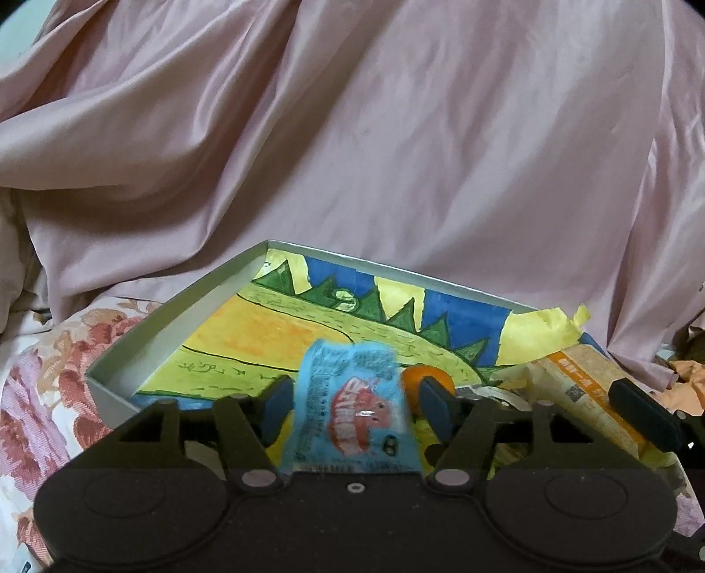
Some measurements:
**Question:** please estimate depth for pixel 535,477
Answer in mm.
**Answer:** about 54 mm

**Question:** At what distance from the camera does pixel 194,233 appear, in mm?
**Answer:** about 305 mm

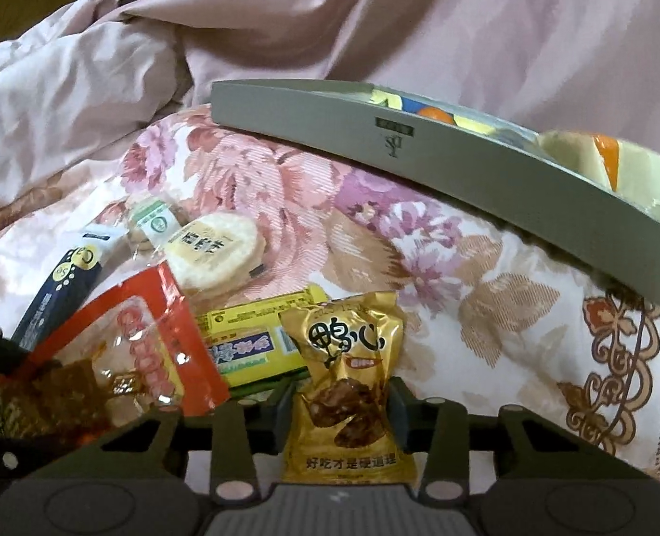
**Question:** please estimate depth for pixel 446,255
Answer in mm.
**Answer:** about 174 mm

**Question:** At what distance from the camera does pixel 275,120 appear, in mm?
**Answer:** about 235 mm

